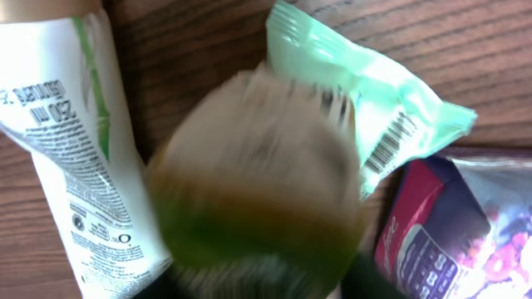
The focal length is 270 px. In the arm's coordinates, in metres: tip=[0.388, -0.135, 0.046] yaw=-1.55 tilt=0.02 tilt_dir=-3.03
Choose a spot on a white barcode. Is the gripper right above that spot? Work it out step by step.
White barcode: pixel (401, 129)
Going straight down, the gripper lands at: (265, 169)
Gap right in the image ≈ 0.050 m
Gap up in the image ≈ 0.036 m
Image right, in the arm's axes = (cos(yaw), sin(yaw)) = (cos(-1.55), sin(-1.55)) = (0.021, -1.000)
Image up, in the arm's axes = (-sin(yaw), cos(yaw)) = (1.000, 0.021)
Move = gap right * image right + gap up * image up = 0.050 * (0.021, -1.000) + 0.036 * (1.000, 0.021) = (0.037, -0.049) m
Goal = tip + move = (0.388, -0.135) + (0.037, -0.049) = (0.425, -0.184) m
Distance to move = sqrt(0.037^2 + (-0.049)^2) = 0.061 m
Lined up (within 0.02 m)? 0.061 >= 0.02, so no
